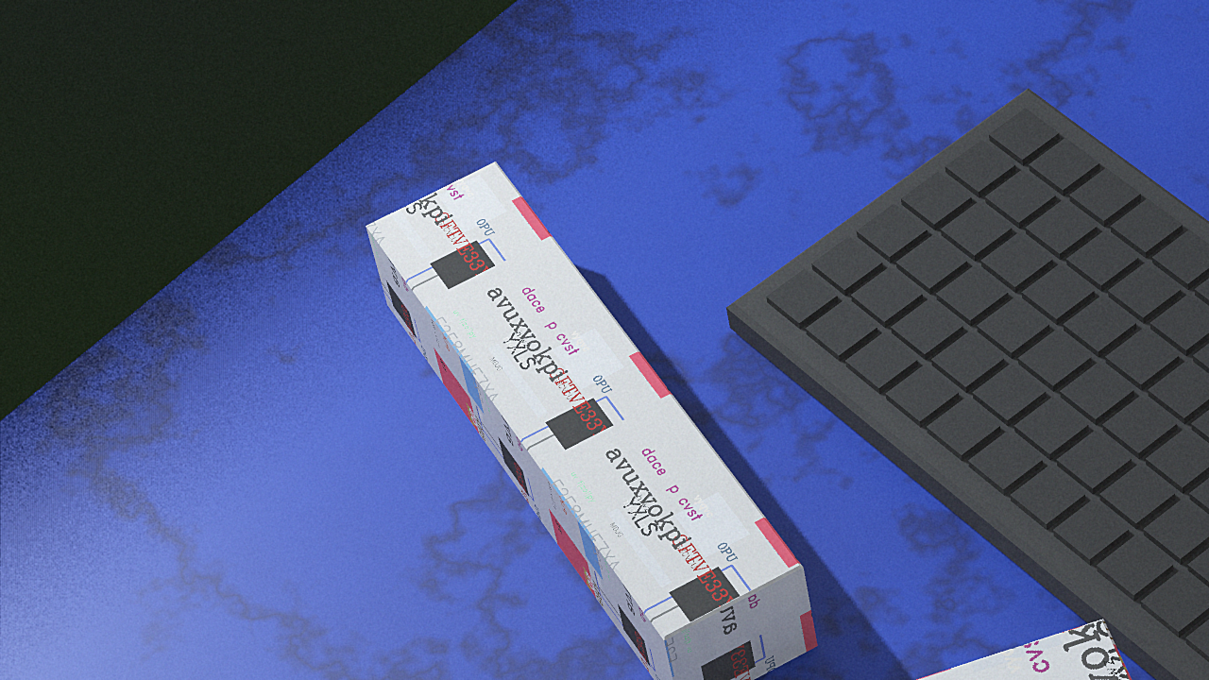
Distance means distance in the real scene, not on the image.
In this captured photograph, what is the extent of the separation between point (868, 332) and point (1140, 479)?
10.5 cm

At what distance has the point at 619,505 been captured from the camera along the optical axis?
55.31 inches

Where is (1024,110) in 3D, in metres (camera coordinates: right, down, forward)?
(0.136, -0.074, 1.517)

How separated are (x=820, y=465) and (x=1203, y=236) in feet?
0.47

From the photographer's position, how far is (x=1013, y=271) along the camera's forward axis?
147.4 centimetres

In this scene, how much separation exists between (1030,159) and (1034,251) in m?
0.04

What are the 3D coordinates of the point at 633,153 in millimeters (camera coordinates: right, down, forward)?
(10, -62, 1553)

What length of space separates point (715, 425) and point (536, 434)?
0.07m

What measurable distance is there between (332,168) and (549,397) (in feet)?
0.55

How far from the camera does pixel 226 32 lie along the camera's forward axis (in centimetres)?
205.0

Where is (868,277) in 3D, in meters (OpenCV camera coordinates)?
(0.083, -0.020, 1.483)

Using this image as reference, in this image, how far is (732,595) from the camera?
4.518 feet

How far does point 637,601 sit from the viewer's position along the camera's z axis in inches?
54.39

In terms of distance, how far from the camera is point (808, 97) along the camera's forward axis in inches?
61.33

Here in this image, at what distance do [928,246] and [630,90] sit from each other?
0.454 ft

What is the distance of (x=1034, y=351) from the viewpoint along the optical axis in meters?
1.45

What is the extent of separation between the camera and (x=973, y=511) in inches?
55.95

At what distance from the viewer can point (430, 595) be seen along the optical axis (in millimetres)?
1445
